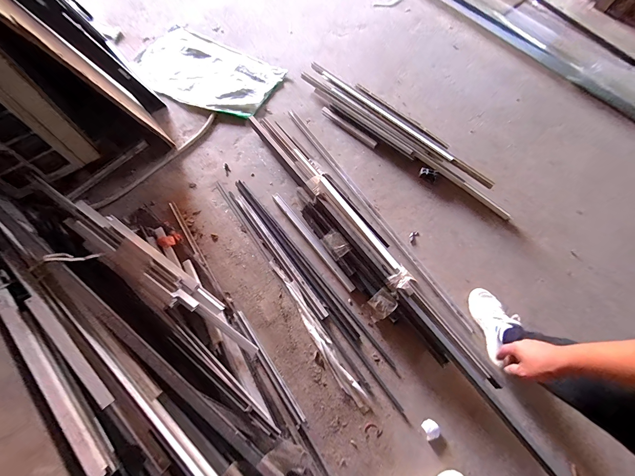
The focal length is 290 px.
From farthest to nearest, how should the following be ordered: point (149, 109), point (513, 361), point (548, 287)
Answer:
point (149, 109), point (548, 287), point (513, 361)

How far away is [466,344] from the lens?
0.994 metres

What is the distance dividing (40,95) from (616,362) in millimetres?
1561

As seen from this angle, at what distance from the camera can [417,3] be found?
1945 millimetres

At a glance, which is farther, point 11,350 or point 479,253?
point 479,253

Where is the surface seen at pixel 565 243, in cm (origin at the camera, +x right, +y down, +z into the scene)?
(107.0, 2.3, 126.1)

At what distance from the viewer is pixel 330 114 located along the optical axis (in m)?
1.476

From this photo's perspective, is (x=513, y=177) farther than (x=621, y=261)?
Yes

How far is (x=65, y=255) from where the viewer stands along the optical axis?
0.906 m

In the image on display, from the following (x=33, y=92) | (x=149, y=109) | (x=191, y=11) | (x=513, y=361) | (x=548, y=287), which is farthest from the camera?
(x=191, y=11)

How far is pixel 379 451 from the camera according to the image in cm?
95.9

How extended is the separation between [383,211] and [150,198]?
995mm

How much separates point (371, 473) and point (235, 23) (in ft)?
7.798

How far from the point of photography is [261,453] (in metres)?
0.837

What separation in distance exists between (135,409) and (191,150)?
1058 millimetres

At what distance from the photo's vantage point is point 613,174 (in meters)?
1.327

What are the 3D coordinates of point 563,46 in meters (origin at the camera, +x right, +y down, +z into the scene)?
(1.515, -1.183, 1.801)

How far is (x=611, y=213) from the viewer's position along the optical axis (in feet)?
4.454

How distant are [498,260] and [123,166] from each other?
5.478 ft

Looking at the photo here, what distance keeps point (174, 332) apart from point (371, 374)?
2.234 ft

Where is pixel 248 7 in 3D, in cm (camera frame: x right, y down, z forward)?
(-45.2, -149.9, 190.1)

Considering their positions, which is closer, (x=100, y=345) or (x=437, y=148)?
(x=100, y=345)

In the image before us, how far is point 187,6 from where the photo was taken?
6.011 feet
